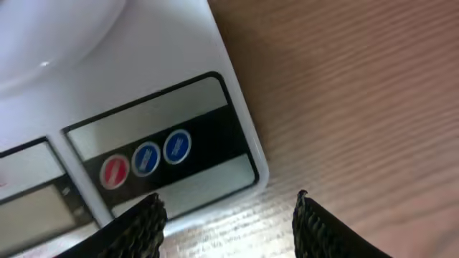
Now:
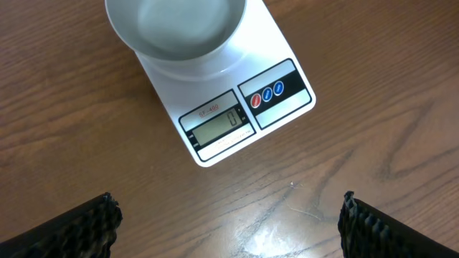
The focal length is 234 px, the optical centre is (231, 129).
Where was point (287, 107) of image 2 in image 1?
[196, 191]
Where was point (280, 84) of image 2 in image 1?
[181, 137]
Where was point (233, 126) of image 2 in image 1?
[49, 228]
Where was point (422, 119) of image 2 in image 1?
out of view
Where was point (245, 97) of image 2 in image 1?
[85, 160]
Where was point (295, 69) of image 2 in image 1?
[226, 104]
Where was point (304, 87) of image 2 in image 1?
[244, 150]
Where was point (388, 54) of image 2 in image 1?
[440, 85]
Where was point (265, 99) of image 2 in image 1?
[141, 170]
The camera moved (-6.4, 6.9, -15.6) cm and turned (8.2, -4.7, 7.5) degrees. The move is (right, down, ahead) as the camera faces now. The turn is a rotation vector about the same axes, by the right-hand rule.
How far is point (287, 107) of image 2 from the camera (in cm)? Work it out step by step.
In image 1: (196, 191)
Lens distortion: small
With the camera's turn undone = (196, 191) rotated by (-8.2, 4.7, -7.5) degrees = (225, 231)
Shift in y = 231 - 107 = 124 px
Pixels from centre = 231 - 129 = 102 px
Depth = (focal length * move down - pixels from centre * move ahead) / shift = (234 * 6.9 - 102 * (-15.6)) / 124 = (1614.6 - (-1591.2)) / 124 = 3205.8 / 124 = 25.9 cm
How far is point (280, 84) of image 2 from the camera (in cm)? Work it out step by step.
In image 1: (181, 137)
Lens distortion: small
With the camera's turn undone = (181, 137) rotated by (-8.2, 4.7, -7.5) degrees = (204, 176)
Shift in y = 176 - 84 = 92 px
Pixels from centre = 176 - 129 = 47 px
Depth = (focal length * move down - pixels from centre * move ahead) / shift = (234 * 6.9 - 47 * (-15.6)) / 92 = (1614.6 - (-733.2)) / 92 = 2347.8 / 92 = 25.5 cm
